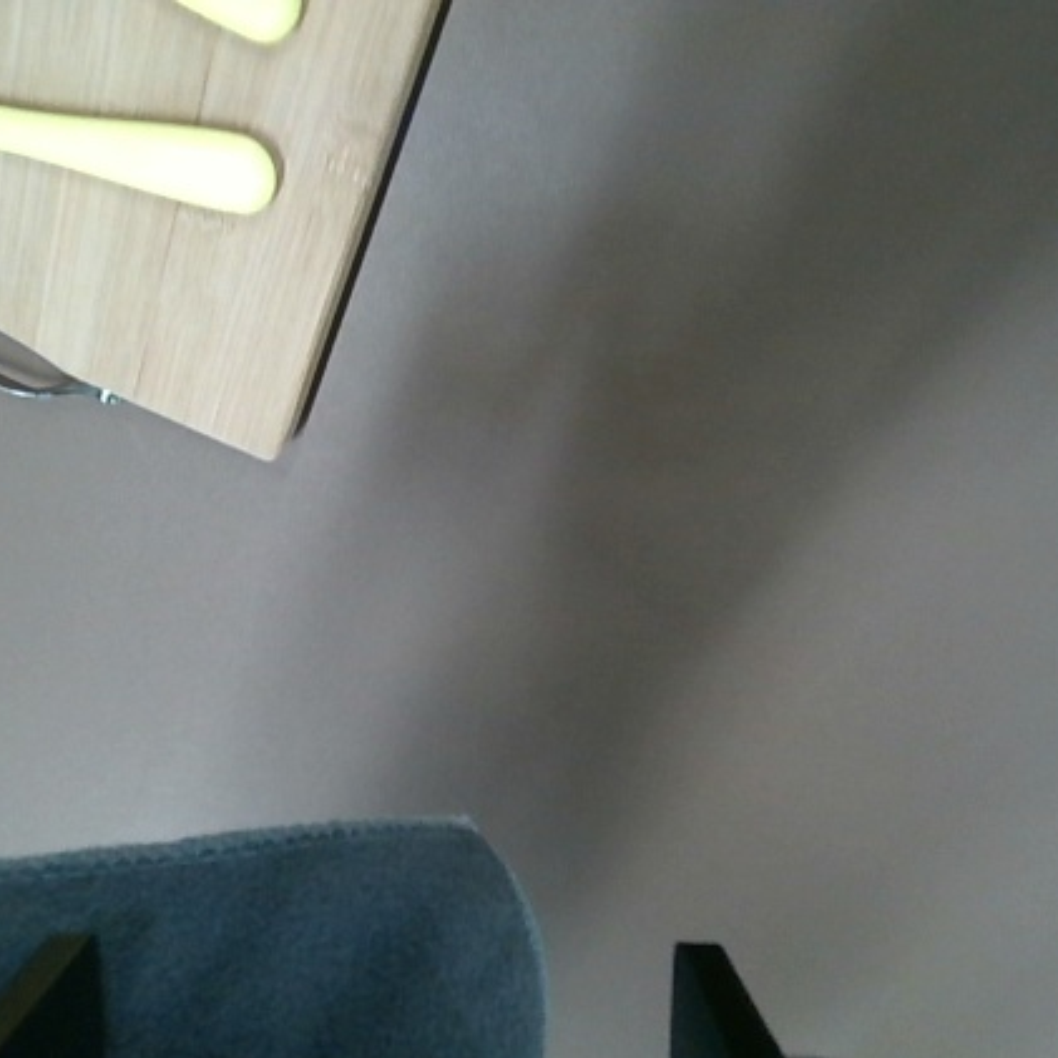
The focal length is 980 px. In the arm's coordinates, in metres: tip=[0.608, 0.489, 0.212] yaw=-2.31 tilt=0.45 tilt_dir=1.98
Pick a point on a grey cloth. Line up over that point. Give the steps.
Grey cloth: at (327, 993)
Where the gripper would land: (399, 943)
Offset right in the image ≈ -0.010 m
Offset up in the image ≈ -0.004 m
Image right, in the arm's axes = (cos(yaw), sin(yaw)) = (cos(-2.31), sin(-2.31)) = (-0.674, -0.739)
Image up, in the arm's axes = (-sin(yaw), cos(yaw)) = (0.739, -0.674)
Move = offset right × image right + offset up × image up = -0.010 × (-0.674, -0.739) + (-0.004) × (0.739, -0.674) = (0.004, 0.010) m
Goal = tip + move = (0.608, 0.489) + (0.004, 0.010) = (0.612, 0.499) m
Length of the move = √(0.004² + 0.010²) = 0.011 m
Lined up before moving (within 0.02 m)? 0.011 < 0.02, so yes
